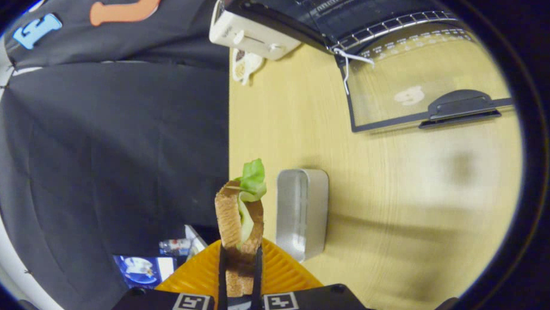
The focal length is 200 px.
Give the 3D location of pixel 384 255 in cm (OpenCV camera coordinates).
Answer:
(14.3, 13.3, 18.1)

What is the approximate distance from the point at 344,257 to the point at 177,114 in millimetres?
880

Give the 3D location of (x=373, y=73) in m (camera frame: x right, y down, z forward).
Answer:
(0.136, -0.125, 0.215)

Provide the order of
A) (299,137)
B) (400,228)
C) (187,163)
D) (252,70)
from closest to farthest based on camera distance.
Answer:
(400,228), (299,137), (252,70), (187,163)

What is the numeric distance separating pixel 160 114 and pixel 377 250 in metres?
0.93

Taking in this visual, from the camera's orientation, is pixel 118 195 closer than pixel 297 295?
No

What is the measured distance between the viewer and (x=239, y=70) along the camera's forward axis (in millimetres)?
472

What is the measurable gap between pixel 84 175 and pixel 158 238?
56.8 centimetres

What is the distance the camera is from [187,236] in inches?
38.14

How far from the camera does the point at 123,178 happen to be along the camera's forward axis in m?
0.71

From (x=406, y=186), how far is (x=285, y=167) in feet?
0.74

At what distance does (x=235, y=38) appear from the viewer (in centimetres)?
27.0

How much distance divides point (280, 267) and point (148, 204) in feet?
3.21

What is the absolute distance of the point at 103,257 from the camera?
0.59m

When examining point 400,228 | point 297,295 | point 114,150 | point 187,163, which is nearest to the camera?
point 297,295

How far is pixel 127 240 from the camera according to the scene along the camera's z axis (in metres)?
0.71

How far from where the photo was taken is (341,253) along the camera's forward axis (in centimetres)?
23.5

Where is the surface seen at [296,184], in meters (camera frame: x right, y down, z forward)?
(0.037, 0.057, 0.329)

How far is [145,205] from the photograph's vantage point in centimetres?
79.7

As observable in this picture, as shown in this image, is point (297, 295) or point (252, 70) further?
point (252, 70)

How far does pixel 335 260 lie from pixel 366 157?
0.564 feet

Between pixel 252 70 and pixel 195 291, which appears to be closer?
pixel 195 291

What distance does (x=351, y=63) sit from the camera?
0.781 ft
